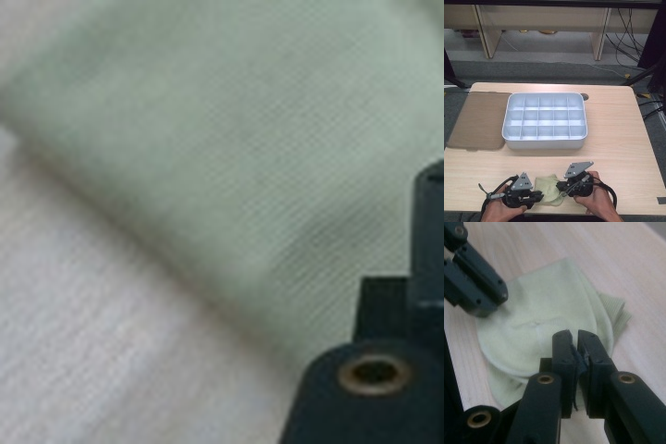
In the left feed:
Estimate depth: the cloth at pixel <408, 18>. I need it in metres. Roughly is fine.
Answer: approximately 0.11 metres
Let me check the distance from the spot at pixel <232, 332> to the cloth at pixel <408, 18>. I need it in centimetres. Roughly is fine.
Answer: approximately 5 centimetres
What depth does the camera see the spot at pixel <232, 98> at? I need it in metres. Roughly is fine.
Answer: approximately 0.11 metres
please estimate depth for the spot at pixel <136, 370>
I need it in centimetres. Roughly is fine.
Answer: approximately 12 centimetres
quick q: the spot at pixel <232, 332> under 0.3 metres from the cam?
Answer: yes
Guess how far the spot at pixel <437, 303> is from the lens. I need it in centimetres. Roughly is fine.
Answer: approximately 7 centimetres
